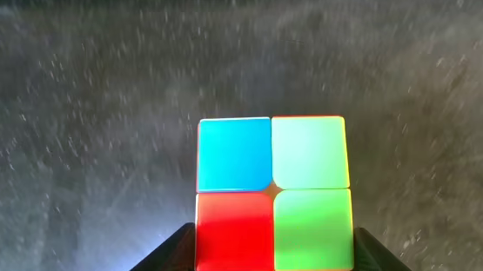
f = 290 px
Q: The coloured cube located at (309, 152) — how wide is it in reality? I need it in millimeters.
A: 23 mm
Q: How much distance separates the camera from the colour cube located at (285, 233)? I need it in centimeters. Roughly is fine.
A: 9 cm
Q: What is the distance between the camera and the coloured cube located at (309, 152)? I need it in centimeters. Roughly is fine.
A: 9 cm
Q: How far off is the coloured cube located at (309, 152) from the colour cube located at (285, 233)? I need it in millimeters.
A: 26 mm
